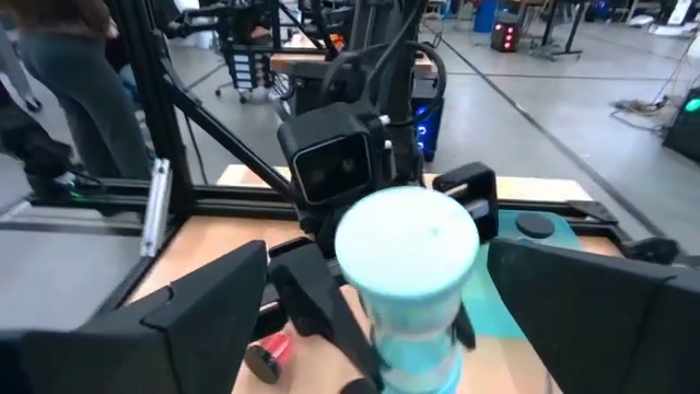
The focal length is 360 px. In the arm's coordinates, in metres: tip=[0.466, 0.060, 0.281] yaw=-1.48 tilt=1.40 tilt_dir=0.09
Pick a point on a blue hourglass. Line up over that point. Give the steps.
Blue hourglass: at (407, 235)
Going straight down, the gripper lands at: (382, 255)
Gap right in the image ≈ 0.008 m
Gap up in the image ≈ 0.005 m
Image right, in the arm's axes = (cos(yaw), sin(yaw)) = (cos(-1.48), sin(-1.48)) = (0.091, -0.996)
Image up, in the arm's axes = (-sin(yaw), cos(yaw)) = (0.996, 0.091)
Move = gap right * image right + gap up * image up = 0.008 * (0.091, -0.996) + 0.005 * (0.996, 0.091) = (0.006, -0.008) m
Goal = tip + move = (0.466, 0.060) + (0.006, -0.008) = (0.472, 0.052) m
Distance to move = sqrt(0.006^2 + (-0.008)^2) = 0.010 m
Lined up before moving (within 0.02 m)? 0.010 < 0.02, so yes
